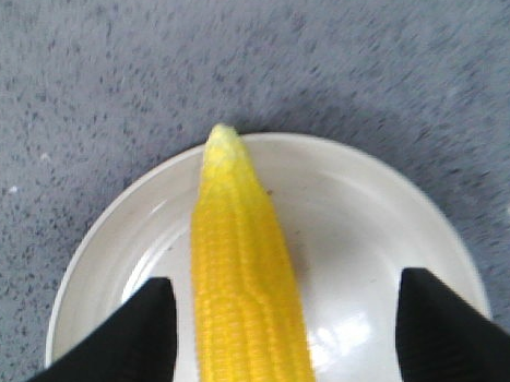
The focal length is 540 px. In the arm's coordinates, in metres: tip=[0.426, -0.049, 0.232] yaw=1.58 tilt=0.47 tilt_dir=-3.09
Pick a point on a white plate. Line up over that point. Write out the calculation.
White plate: at (357, 223)
Where the gripper would land: (285, 269)
Offset right in the image ≈ 0.035 m
Offset up in the image ≈ 0.020 m
Image right, in the arm's axes = (cos(yaw), sin(yaw)) = (cos(1.58), sin(1.58)) = (-0.009, 1.000)
Image up, in the arm's axes = (-sin(yaw), cos(yaw)) = (-1.000, -0.009)
Move = offset right * image right + offset up * image up = 0.035 * (-0.009, 1.000) + 0.020 * (-1.000, -0.009) = (-0.020, 0.035) m
Goal = tip + move = (0.426, -0.049) + (-0.020, 0.035) = (0.406, -0.014) m
Distance to move = sqrt((-0.020)^2 + 0.035^2) = 0.040 m
Already lined up (within 0.02 m)? 0.040 >= 0.02, so no
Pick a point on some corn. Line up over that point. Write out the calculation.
Corn: at (258, 380)
Where the gripper would land: (285, 269)
Offset right in the image ≈ -0.010 m
Offset up in the image ≈ -0.041 m
Image right, in the arm's axes = (cos(yaw), sin(yaw)) = (cos(1.58), sin(1.58)) = (-0.009, 1.000)
Image up, in the arm's axes = (-sin(yaw), cos(yaw)) = (-1.000, -0.009)
Move = offset right * image right + offset up * image up = -0.010 * (-0.009, 1.000) + (-0.041) * (-1.000, -0.009) = (0.041, -0.010) m
Goal = tip + move = (0.426, -0.049) + (0.041, -0.010) = (0.467, -0.059) m
Distance to move = sqrt(0.041^2 + (-0.010)^2) = 0.042 m
Already lined up (within 0.02 m)? 0.042 >= 0.02, so no
